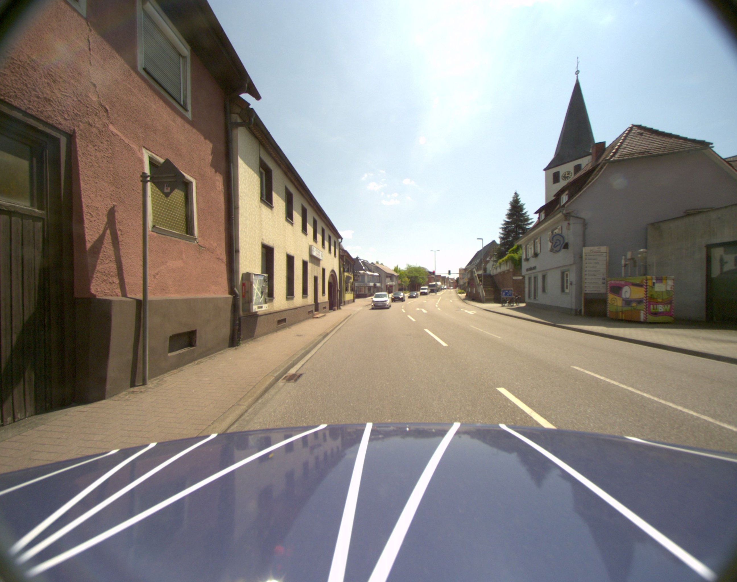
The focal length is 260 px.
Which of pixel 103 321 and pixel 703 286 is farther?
pixel 703 286

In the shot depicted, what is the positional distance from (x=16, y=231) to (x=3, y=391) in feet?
5.45

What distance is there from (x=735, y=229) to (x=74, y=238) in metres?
18.2

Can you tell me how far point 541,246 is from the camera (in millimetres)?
18333

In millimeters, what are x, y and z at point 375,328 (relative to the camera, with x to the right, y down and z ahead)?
(251, 1543, 11568)

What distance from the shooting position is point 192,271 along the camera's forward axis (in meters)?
5.08

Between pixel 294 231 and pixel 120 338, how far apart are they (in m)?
7.99

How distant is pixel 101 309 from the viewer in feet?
11.0

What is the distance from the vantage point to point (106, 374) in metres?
3.30

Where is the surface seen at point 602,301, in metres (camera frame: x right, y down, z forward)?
(11.51, 0.37, 12.81)

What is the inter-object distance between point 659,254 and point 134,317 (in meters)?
18.8

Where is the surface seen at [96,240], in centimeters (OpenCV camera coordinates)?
(-352, -69, 333)

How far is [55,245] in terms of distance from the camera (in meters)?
3.02

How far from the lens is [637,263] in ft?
35.9

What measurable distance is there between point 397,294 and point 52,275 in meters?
38.1

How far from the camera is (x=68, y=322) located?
3.13m

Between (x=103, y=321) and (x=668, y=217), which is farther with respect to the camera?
(x=668, y=217)

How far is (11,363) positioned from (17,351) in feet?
0.42

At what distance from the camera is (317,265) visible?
14809 millimetres

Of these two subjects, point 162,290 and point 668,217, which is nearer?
point 162,290

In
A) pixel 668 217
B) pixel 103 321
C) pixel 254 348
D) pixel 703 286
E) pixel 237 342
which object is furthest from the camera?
pixel 668 217

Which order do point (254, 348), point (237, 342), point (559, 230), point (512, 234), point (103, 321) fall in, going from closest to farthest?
point (103, 321) → point (237, 342) → point (254, 348) → point (559, 230) → point (512, 234)

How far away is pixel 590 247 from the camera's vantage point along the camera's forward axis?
43.1 ft
